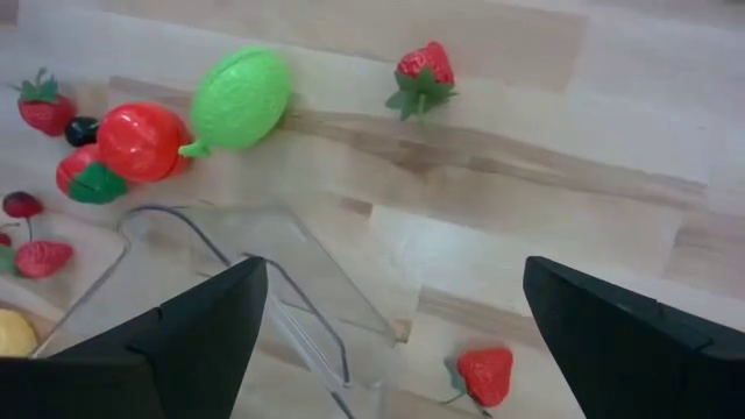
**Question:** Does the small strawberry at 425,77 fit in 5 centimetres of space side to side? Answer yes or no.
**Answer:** Yes

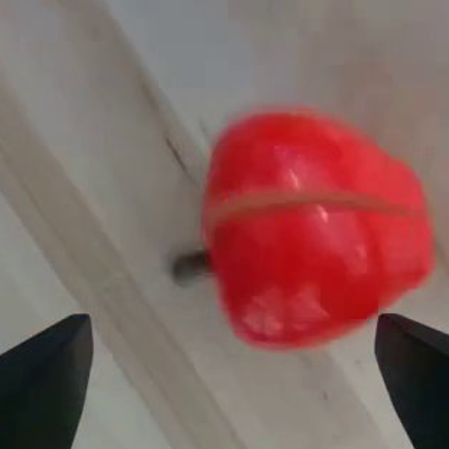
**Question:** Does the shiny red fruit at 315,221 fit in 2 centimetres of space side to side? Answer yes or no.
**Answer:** No

